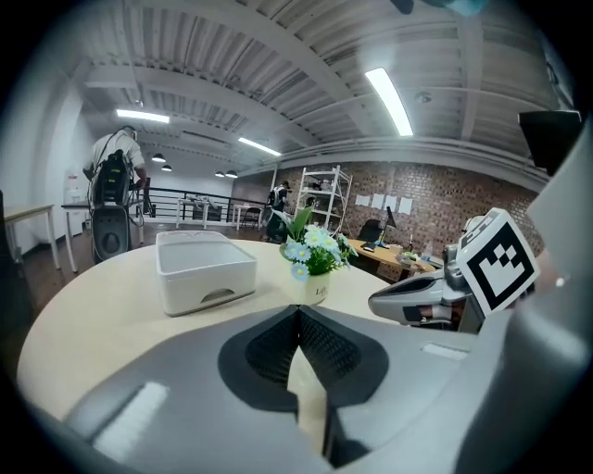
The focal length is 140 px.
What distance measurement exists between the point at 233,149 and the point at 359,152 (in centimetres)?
387.4

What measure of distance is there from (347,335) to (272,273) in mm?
389

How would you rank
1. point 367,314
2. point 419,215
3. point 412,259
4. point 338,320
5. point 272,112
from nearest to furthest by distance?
point 338,320
point 367,314
point 412,259
point 419,215
point 272,112

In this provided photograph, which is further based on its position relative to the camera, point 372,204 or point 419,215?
point 372,204

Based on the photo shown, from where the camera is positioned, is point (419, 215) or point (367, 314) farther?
point (419, 215)

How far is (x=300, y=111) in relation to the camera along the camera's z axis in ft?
7.380

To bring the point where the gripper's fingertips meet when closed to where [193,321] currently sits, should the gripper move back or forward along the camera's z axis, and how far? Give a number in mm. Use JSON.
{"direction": "forward", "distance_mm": 79}

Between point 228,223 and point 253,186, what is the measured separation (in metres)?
1.734

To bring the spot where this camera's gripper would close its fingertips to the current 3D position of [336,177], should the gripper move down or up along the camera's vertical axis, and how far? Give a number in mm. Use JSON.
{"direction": "up", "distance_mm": 1212}

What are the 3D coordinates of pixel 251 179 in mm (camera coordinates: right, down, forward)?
(-1698, -2229, 5018)

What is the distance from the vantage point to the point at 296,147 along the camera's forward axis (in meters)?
3.928

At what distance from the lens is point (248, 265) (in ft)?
0.907

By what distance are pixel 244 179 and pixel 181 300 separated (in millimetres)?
5825

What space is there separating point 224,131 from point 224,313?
15.962 feet

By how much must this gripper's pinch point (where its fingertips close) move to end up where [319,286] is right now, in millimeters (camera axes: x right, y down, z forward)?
(44, 58, 191)

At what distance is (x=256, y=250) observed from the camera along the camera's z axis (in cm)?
61.2

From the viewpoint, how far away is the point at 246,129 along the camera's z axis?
3.183m

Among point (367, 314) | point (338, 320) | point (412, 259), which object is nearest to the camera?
point (338, 320)

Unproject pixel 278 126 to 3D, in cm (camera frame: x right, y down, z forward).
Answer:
(-37.0, -237.2, 252.2)

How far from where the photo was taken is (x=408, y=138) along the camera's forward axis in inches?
63.23

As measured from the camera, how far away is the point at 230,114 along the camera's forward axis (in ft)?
8.170

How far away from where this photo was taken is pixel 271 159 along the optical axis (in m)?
4.491

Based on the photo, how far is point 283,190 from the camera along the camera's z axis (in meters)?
3.064

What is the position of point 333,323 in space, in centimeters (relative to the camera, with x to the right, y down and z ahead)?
(2.2, 5.0, 7.2)

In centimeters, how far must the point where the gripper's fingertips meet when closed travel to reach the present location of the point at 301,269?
13.7

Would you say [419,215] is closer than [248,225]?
Yes

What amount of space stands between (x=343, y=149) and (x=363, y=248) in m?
2.608
